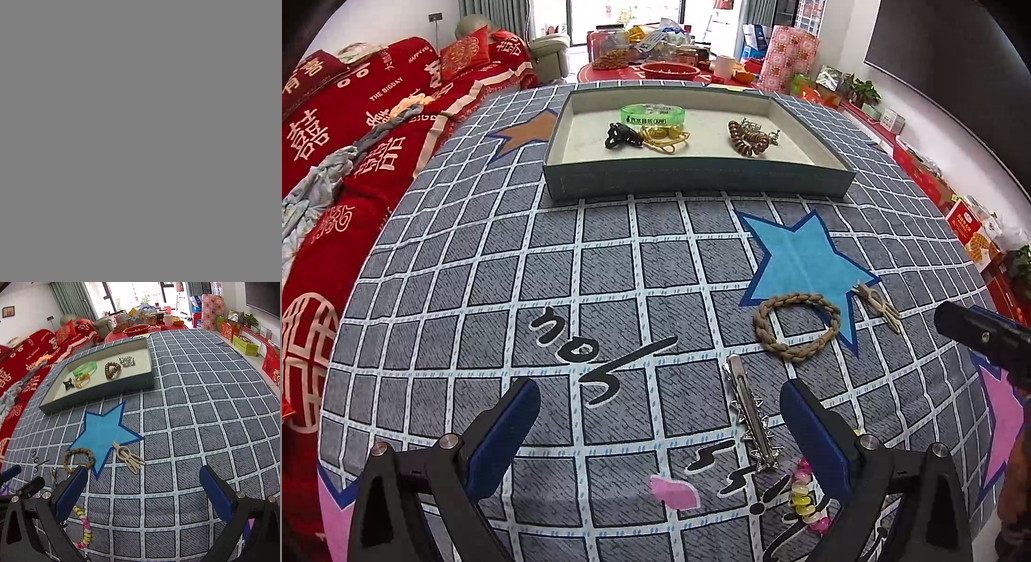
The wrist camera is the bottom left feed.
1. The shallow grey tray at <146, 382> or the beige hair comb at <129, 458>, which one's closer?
The beige hair comb is the nearer one.
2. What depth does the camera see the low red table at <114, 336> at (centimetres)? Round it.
Close to 96 cm.
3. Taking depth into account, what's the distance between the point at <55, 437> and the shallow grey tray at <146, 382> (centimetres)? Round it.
It comes to 21 cm.
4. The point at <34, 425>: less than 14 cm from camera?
Nope.
